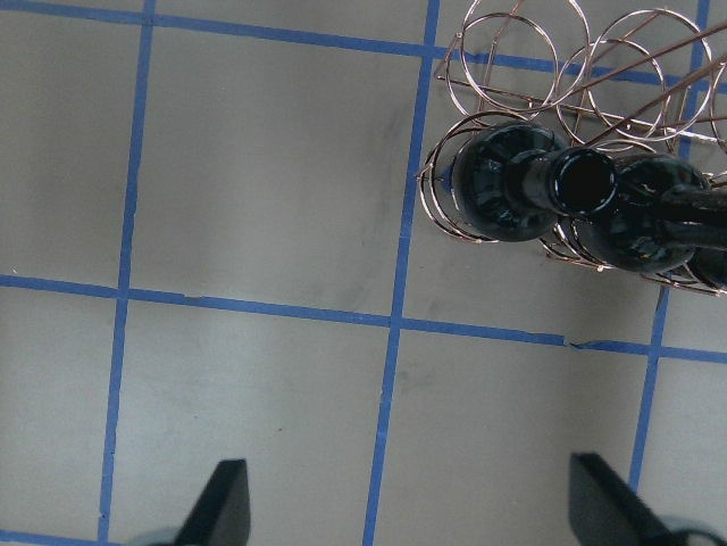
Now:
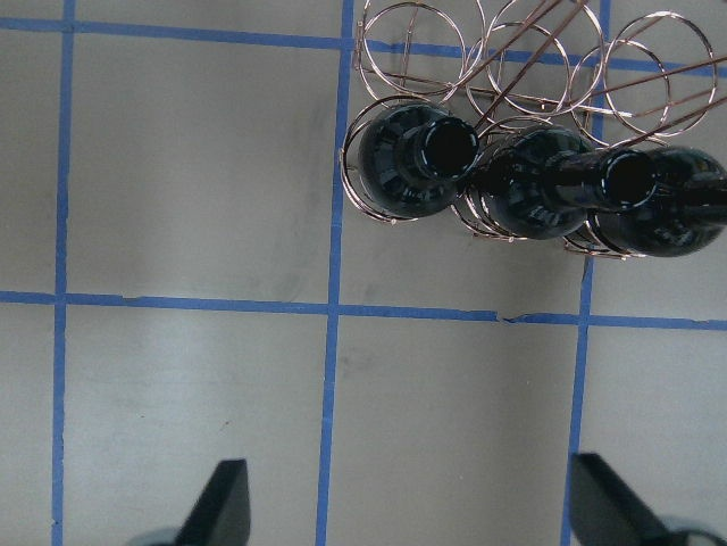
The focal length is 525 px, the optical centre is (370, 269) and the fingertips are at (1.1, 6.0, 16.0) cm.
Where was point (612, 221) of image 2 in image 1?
[715, 258]
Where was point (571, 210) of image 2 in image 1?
[679, 246]
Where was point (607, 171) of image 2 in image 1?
out of view
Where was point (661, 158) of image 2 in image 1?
out of view
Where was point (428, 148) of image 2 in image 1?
[562, 180]
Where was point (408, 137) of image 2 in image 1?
[517, 161]
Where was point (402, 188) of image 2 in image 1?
[501, 210]
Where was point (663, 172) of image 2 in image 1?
out of view
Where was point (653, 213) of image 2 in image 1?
out of view
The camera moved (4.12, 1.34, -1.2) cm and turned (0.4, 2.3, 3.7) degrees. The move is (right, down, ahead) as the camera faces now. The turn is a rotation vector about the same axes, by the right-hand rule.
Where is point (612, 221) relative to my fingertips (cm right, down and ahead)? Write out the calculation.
Same point in image 1: (715, 258)
Lens distortion: small
With the camera's turn undone = (715, 258) rotated by (-0.4, -2.3, -3.7) degrees = (684, 241)
Disparity in x = 684 − 612 = 72 px
Pixels from centre = 684 − 370 = 314 px
Depth = (focal length × move right − pixels from centre × move ahead) / disparity = (525 × 4.12 − 314 × (-1.2)) / 72 = (2163 − (-376.8)) / 72 = 2539.8 / 72 = 35.3 cm
Right of the camera = (x − centre x) × depth / focal length = (612 − 370) × 35.3 / 525 = 16.3 cm
Down from the camera = (y − centre y) × depth / focal length = (221 − 269) × 35.3 / 525 = -3.2 cm
Offset = (right, down, depth) − fingertips = (16.3, -3.2, 35.3) − (1.1, 6.0, 16.0) = (15.2, -9.2, 19.3) cm
If I closed now, would that point be between the fingertips? no
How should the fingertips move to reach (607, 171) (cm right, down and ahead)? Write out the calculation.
Same point in image 1: out of view, so can't triangulate
Estimated depth ≈ 23.9 cm
Right of the camera = (x − centre x) × depth / focal length = (607 − 370) × 23.9 / 525 = 10.8 cm
Down from the camera = (y − centre y) × depth / focal length = (171 − 269) × 23.9 / 525 = -4.5 cm
Offset = (right, down, depth) − fingertips = (10.8, -4.5, 23.9) − (1.1, 6.0, 16.0) = (9.7, -10.5, 7.9) cm
If I closed now, would that point be between the fingertips? no
